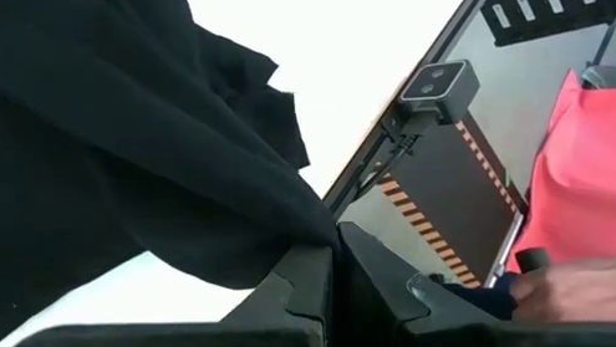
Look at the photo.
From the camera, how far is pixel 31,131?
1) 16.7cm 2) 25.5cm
1
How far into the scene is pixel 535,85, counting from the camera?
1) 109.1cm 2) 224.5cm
2
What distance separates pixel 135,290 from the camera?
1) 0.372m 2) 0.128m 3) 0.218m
3
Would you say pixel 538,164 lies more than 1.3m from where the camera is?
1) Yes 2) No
1
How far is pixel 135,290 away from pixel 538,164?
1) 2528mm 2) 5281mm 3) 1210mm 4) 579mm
1
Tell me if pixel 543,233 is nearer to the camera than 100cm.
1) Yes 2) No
2
